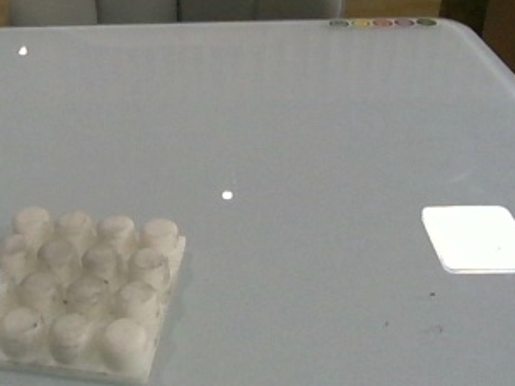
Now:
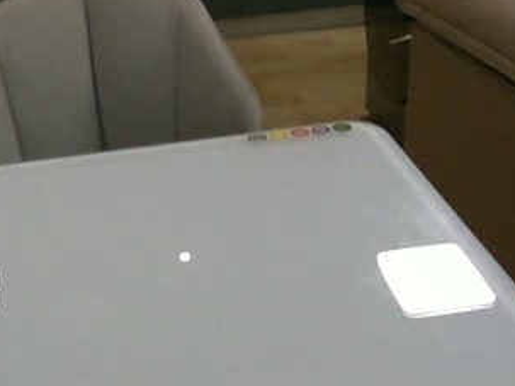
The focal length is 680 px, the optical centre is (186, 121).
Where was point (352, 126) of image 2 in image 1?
[437, 22]
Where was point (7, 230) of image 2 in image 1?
[89, 76]
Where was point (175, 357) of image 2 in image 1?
[252, 188]
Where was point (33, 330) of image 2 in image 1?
[113, 155]
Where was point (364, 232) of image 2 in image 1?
[445, 106]
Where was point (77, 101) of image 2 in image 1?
out of view
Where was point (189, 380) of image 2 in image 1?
[265, 206]
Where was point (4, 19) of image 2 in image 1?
out of view
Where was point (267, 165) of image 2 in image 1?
[348, 46]
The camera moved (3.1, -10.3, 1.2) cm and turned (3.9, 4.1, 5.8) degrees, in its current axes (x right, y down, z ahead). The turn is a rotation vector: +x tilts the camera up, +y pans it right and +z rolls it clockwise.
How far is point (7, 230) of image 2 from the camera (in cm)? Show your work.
In image 1: (89, 76)
Lens distortion: small
Corrected for the turn = (89, 76) rotated by (-3.9, -4.1, -5.8) degrees = (37, 135)
Disparity in y = 135 − 230 = -95 px
Pixels from centre = 135 − 121 = 14 px
Depth = (focal length × move down − pixels from centre × move ahead) ÷ disparity = (680 × (-10.3) − 14 × 1.2) ÷ (-95) = (-7004 − 16.8) ÷ (-95) = -7020.8 ÷ (-95) = 73.9 cm
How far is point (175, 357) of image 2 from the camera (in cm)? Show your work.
In image 1: (252, 188)
Lens distortion: small
Corrected for the turn = (252, 188) rotated by (-3.9, -4.1, -5.8) degrees = (212, 230)
Disparity in y = 230 − 357 = -127 px
Pixels from centre = 230 − 121 = 109 px
Depth = (focal length × move down − pixels from centre × move ahead) ÷ disparity = (680 × (-10.3) − 109 × 1.2) ÷ (-127) = (-7004 − 130.8) ÷ (-127) = -7134.8 ÷ (-127) = 56.2 cm
